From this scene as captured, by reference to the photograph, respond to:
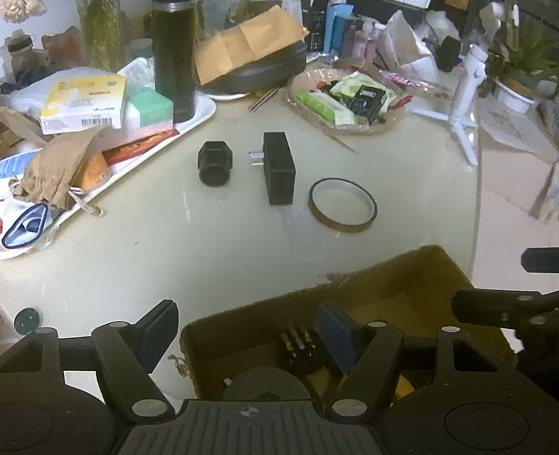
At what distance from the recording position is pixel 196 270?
0.334m

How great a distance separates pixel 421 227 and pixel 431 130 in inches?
11.88

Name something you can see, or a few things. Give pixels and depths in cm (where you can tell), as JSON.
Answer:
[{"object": "tape ring", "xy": [343, 207]}, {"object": "black cylinder", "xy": [215, 163], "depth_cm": 39.6}, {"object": "black pinned connector", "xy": [299, 343], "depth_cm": 26.9}, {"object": "black adapter", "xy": [279, 168], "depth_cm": 37.3}, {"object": "cardboard box", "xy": [388, 286], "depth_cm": 30.4}, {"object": "black flask", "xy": [173, 49], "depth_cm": 43.0}]

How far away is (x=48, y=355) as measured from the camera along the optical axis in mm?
68

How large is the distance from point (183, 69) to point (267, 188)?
9.30 inches

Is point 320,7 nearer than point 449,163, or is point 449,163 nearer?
point 449,163

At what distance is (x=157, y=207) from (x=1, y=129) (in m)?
0.303

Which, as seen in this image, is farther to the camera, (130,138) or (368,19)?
(368,19)

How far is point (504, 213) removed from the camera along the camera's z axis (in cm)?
119.7

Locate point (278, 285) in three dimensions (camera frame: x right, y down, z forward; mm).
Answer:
(-1, 58, 335)

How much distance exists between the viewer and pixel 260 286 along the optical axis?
0.332 meters

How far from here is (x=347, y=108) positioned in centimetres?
55.0

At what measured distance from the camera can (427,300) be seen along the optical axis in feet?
0.987

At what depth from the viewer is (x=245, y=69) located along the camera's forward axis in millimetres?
532

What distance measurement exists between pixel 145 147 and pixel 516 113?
1.675 m

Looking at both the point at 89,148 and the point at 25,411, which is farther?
the point at 89,148

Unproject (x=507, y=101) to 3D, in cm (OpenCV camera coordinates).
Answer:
(114.1, -61.1, 130.7)

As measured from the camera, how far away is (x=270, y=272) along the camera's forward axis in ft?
1.132
